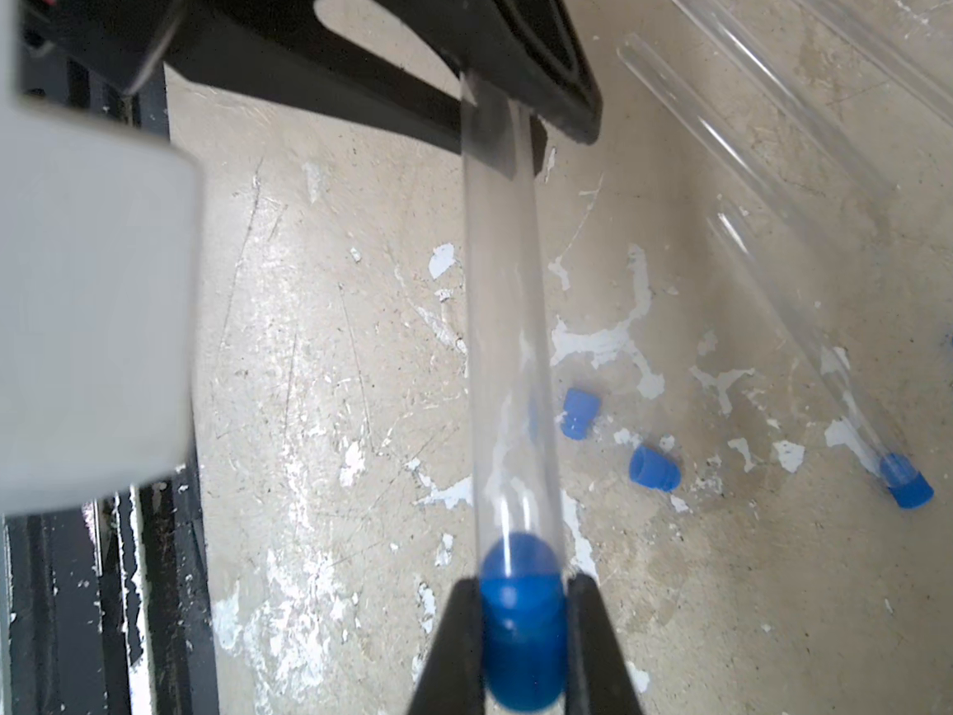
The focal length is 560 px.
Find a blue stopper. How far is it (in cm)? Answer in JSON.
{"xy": [521, 571], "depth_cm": 8.5}
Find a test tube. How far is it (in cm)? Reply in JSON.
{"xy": [867, 430], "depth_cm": 26.9}
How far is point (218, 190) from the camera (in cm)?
27.9
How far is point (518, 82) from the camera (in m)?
0.11
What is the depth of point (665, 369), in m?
0.27
